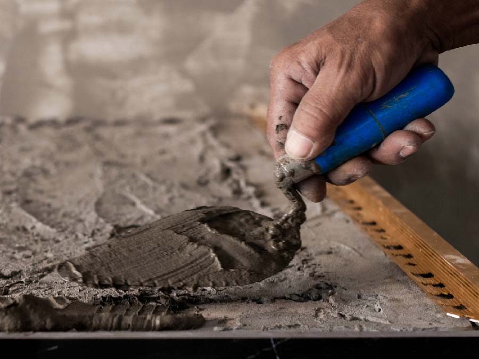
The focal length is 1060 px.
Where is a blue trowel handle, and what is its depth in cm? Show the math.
Pixel: (379, 119)
Endpoints: (292, 177), (446, 76)
Apparent size = √((446 - 292)² + (177 - 76)²) = 184 px
True size ≈ 12.2 cm
Depth = focal length · true size / apparent size = 1060 · 12.2 / 184 = 70.3 cm
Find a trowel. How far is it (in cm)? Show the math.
Pixel: (249, 231)
Endpoints: (64, 278), (454, 91)
Apparent size = √((454 - 64)² + (278 - 91)²) = 433 px
True size ≈ 29.3 cm
Depth = focal length · true size / apparent size = 1060 · 29.3 / 433 = 71.7 cm
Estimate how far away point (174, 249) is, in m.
0.73
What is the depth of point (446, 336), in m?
0.63
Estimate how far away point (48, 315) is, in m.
0.66
